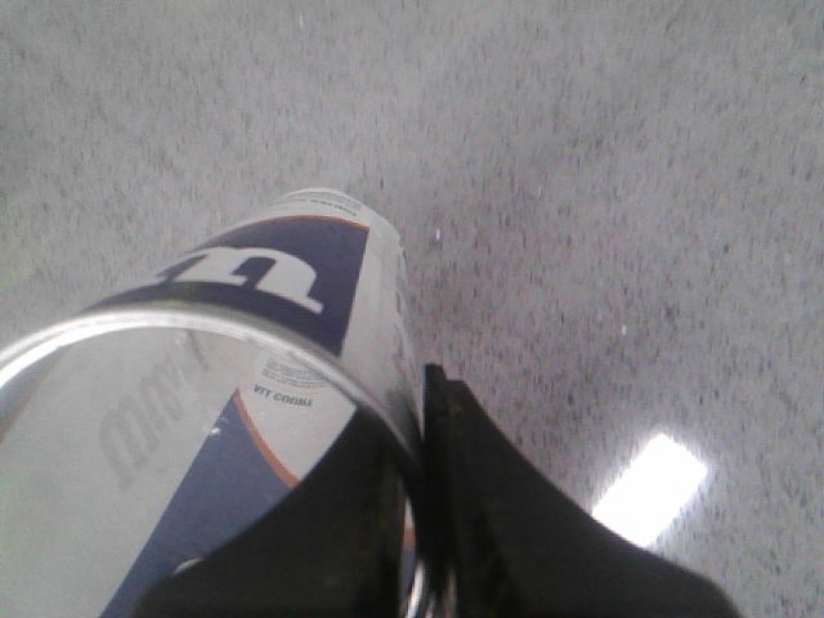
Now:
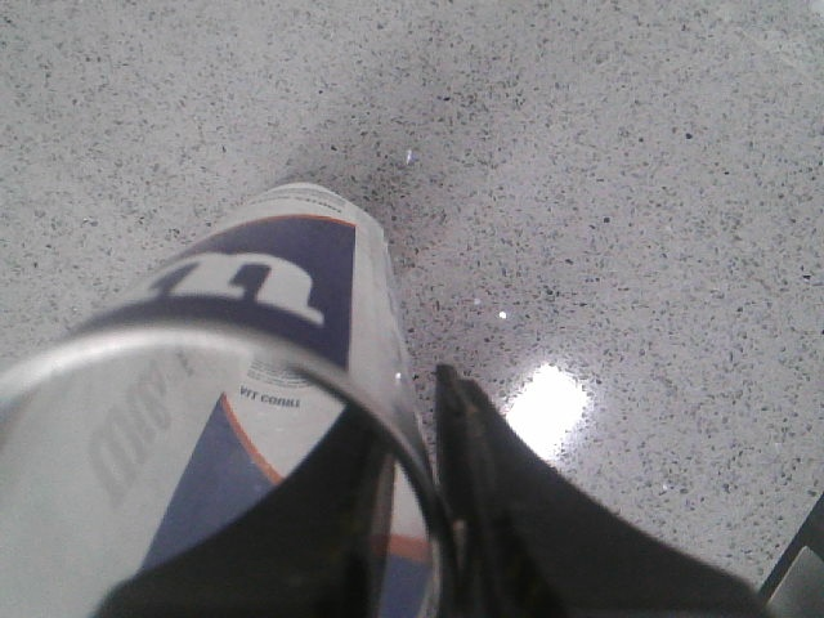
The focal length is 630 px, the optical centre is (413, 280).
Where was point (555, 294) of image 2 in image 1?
[676, 313]
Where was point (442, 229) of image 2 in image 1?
[572, 254]
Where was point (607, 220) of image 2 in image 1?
[727, 250]
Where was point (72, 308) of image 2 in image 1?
hidden
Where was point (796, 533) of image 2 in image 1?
out of view
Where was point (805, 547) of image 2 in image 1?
out of view
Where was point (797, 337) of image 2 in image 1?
out of view
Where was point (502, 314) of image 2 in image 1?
[626, 329]
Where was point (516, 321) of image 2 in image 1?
[639, 336]
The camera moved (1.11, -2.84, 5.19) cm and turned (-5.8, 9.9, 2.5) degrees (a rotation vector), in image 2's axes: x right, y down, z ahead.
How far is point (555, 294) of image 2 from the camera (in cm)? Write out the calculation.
Match in image 1: (676, 313)
Lens distortion: small
Corrected for the turn = (676, 313) rotated by (5.8, -9.9, -2.5) degrees = (555, 240)
Parallax in y = 240 - 294 = -54 px
Pixels from centre = 240 - 280 = -40 px
Depth = (focal length * move down - pixels from centre * move ahead) / parallax = (630 * (-2.84) - (-40) * 5.19) / (-54) = (-1789.2 - (-207.6)) / (-54) = -1581.6 / (-54) = 29.3 cm
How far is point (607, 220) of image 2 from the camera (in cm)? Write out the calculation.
Match in image 1: (727, 250)
Lens distortion: small
Corrected for the turn = (727, 250) rotated by (5.8, -9.9, -2.5) degrees = (600, 179)
Parallax in y = 179 - 220 = -41 px
Pixels from centre = 179 - 280 = -101 px
Depth = (focal length * move down - pixels from centre * move ahead) / parallax = (630 * (-2.84) - (-101) * 5.19) / (-41) = (-1789.2 - (-524.19)) / (-41) = -1265.01 / (-41) = 30.9 cm
